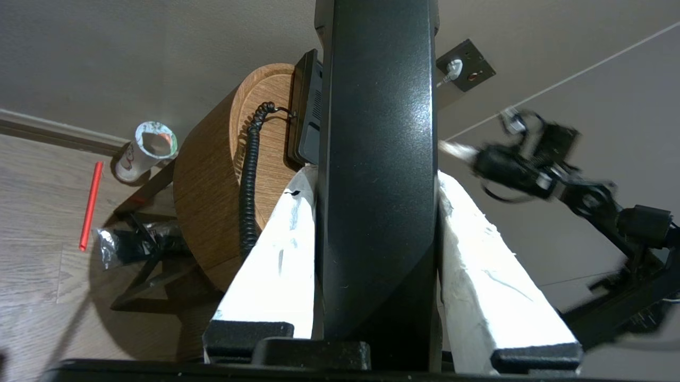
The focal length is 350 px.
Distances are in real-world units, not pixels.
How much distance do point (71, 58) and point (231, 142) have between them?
430 millimetres

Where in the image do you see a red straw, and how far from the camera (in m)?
[90,205], 0.823 m

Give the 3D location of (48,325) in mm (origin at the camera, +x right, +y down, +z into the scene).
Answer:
(-620, 268, 695)

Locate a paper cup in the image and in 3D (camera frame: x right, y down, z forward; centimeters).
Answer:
(146,152), at (-47.2, -10.5, 79.9)

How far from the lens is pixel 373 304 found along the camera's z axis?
0.089 m

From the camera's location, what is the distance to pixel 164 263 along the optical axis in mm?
894

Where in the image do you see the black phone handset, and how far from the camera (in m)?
(377, 132), 0.095 m

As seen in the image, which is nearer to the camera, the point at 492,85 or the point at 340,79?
the point at 340,79

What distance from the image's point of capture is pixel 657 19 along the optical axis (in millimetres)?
793

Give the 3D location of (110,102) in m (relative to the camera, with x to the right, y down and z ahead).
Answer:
(-0.508, -0.203, 0.724)

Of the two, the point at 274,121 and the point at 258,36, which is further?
the point at 258,36

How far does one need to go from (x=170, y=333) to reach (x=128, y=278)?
17.6 centimetres

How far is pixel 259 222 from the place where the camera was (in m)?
0.415

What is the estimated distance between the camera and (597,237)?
84.3cm

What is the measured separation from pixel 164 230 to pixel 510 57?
0.992 metres

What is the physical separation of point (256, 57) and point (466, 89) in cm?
55.3

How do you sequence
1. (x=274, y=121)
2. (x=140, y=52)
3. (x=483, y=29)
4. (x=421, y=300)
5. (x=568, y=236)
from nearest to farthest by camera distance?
1. (x=421, y=300)
2. (x=274, y=121)
3. (x=140, y=52)
4. (x=483, y=29)
5. (x=568, y=236)

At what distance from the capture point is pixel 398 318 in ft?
0.291

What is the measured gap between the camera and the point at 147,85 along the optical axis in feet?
2.284

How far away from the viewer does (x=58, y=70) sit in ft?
2.027
